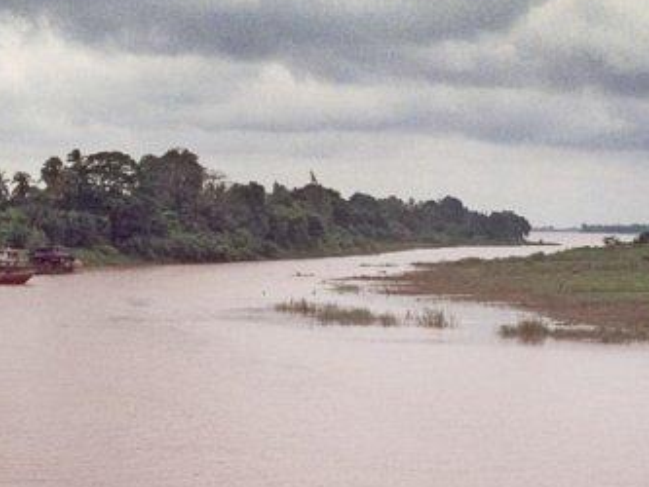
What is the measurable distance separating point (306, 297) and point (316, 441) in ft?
167

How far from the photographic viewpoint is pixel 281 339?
51.4 metres

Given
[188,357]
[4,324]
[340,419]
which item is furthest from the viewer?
[4,324]

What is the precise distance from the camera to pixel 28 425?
94.1 ft

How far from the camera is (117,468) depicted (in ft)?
79.3

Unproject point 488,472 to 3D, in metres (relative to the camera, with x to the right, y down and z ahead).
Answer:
(3.38, 4.81, 25.21)

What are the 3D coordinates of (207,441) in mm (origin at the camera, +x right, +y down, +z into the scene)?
(-2762, 4686, 27640)

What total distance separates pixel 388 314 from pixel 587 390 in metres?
25.7

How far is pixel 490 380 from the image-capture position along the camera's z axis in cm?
3829

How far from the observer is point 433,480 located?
24311 millimetres

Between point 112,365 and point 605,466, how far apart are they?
20318mm

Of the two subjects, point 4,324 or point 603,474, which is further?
point 4,324

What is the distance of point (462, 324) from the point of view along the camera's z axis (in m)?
57.3

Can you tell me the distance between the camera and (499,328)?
177 feet

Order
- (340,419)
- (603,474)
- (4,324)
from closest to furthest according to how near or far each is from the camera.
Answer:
(603,474), (340,419), (4,324)

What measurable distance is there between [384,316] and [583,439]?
3158cm

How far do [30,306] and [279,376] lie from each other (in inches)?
1356

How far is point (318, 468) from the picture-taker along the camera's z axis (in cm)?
2512

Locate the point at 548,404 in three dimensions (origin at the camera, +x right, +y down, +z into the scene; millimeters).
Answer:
(6185, 4509, 33906)

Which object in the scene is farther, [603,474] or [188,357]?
[188,357]

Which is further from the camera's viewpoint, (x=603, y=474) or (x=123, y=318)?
(x=123, y=318)

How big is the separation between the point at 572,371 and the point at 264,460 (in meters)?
17.8

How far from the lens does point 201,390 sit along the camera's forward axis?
1404 inches
